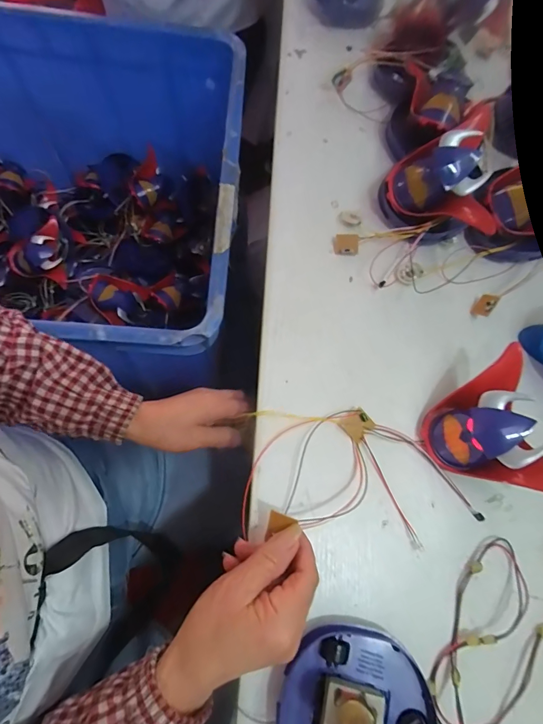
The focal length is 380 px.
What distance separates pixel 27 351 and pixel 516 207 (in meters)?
0.499

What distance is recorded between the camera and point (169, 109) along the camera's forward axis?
0.651 meters

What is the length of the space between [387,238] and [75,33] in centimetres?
54.1

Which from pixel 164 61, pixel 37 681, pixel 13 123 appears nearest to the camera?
pixel 37 681

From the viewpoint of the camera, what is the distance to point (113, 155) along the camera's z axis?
724mm

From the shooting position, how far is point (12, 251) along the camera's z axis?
70.5cm

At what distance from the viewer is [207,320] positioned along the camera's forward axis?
40.4 cm

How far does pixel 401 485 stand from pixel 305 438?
3.87 inches

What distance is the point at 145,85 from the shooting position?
2.019 ft

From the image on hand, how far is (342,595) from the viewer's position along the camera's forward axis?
0.319m

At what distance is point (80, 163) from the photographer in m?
0.760

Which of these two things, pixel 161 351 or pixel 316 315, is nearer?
pixel 316 315

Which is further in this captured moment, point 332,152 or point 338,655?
point 332,152

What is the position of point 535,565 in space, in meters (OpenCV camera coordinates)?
(0.231, 0.178, 0.334)

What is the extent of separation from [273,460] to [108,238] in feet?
1.983

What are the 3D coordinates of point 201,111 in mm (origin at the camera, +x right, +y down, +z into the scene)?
(-118, -421, 643)

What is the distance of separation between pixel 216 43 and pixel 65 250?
434 millimetres

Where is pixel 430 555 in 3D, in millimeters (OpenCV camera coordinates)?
(138, 167, 330)

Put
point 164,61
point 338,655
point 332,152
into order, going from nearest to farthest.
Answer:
point 338,655
point 332,152
point 164,61

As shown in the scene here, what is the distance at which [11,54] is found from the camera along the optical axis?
0.576m

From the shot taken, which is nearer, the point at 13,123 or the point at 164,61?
the point at 164,61

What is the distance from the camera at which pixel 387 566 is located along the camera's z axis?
1.076ft

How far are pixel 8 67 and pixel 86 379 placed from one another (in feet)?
1.927
